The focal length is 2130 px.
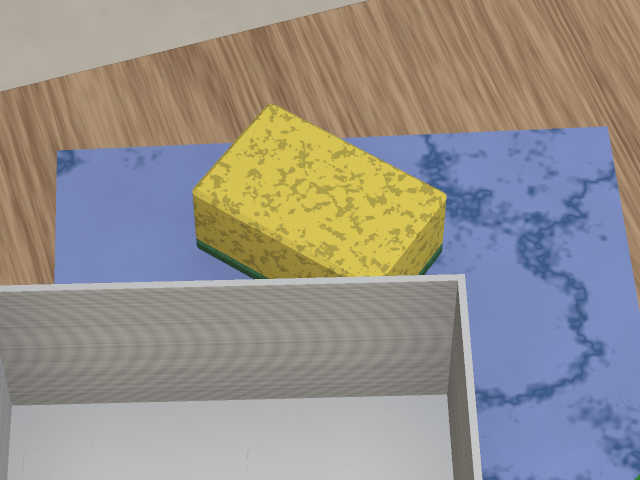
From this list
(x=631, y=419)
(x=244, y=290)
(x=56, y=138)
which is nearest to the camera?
(x=244, y=290)

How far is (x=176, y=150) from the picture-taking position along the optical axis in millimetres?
940

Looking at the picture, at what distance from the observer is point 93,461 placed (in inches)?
33.26

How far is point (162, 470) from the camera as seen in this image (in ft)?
2.764

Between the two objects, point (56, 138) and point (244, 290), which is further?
point (56, 138)

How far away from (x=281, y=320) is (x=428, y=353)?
63mm

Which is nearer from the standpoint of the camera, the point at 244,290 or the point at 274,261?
the point at 244,290

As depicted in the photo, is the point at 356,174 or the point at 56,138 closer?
the point at 356,174

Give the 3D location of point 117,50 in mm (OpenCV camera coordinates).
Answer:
(-168, -157, 1768)

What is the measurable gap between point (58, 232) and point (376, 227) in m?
0.144

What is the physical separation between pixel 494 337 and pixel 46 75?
0.935 metres

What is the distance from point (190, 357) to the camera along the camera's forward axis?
835 millimetres

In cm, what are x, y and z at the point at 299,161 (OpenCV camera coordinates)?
(-0.9, -3.3, 88.5)

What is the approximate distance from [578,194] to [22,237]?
0.241 metres

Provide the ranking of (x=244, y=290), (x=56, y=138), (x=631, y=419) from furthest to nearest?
(x=56, y=138) > (x=631, y=419) > (x=244, y=290)

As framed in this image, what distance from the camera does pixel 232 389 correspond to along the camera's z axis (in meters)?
0.855

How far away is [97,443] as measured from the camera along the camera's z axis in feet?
2.788

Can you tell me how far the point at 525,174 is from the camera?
3.060ft

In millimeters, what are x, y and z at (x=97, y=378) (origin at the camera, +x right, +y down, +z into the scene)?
(-88, 55, 845)

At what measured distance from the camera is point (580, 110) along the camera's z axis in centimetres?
95.6

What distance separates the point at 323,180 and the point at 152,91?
121mm

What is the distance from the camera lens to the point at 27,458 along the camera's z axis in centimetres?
84.6

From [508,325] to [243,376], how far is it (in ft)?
0.385
